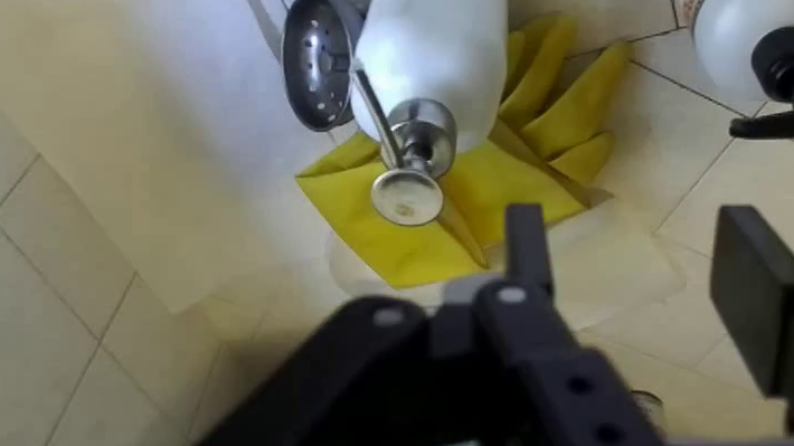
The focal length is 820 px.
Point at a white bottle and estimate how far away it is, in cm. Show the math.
Location: (429, 50)
Edges: (367, 14), (505, 58)
Apparent size = sqrt((505 - 367)^2 + (58 - 14)^2) = 145 px
Physical size ≈ 6.8 cm
Distance from the camera = focal length * physical size / apparent size = 820 * 6.8 / 145 = 38.5 cm
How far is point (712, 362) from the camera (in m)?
0.663
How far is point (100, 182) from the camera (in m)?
0.537
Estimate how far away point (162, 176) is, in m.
0.545
